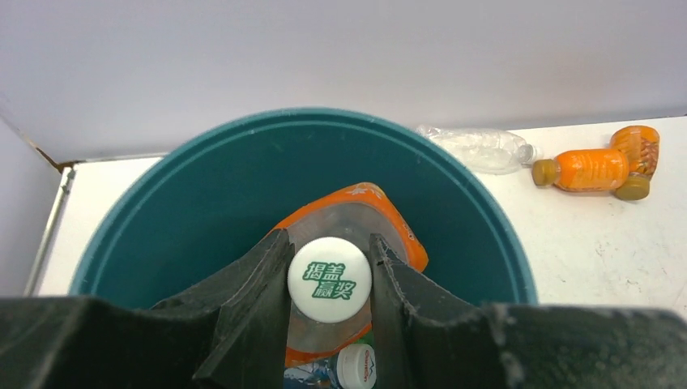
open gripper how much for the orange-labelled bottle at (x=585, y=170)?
The orange-labelled bottle at (x=585, y=170): about 6.2 cm.

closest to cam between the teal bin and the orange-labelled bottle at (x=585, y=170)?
It's the teal bin.

